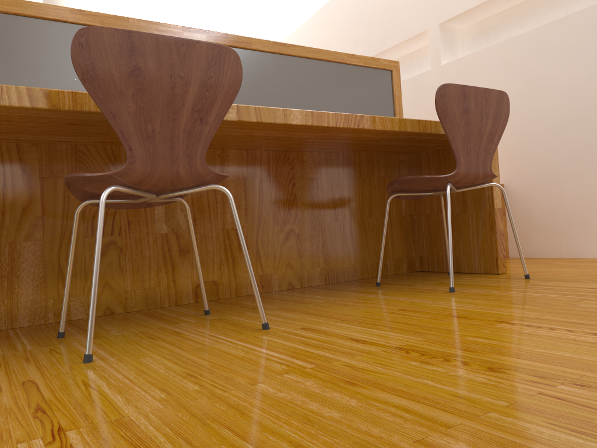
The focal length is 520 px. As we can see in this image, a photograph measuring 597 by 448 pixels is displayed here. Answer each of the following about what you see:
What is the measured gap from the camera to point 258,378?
833 millimetres

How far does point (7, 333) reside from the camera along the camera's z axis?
1.46 meters

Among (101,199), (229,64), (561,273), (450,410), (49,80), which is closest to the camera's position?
(450,410)

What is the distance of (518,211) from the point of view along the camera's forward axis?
2853 mm

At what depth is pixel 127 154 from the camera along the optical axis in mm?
1127

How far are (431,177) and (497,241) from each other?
529mm

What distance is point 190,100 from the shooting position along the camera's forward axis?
118cm

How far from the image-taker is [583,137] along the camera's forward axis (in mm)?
2531

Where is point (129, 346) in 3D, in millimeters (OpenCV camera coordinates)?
(-379, 275, 1157)

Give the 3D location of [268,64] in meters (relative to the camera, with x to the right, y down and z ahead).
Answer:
(-0.12, -0.66, 2.12)

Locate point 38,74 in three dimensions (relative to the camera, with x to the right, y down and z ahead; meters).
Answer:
(-0.83, -0.48, 1.66)

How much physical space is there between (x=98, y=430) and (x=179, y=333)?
625 millimetres

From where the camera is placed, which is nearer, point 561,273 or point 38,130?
point 38,130

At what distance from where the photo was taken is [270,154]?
205 cm

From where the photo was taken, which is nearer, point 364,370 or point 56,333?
point 364,370

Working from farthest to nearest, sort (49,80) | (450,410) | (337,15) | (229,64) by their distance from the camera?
(337,15) → (49,80) → (229,64) → (450,410)

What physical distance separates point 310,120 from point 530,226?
1726 millimetres

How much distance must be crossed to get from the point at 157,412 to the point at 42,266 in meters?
1.08

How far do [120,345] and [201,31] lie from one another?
1.28 meters

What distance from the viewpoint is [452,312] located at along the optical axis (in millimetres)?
1307

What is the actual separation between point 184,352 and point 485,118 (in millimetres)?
1318

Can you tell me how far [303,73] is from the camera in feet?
7.27

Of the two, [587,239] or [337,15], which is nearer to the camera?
[587,239]
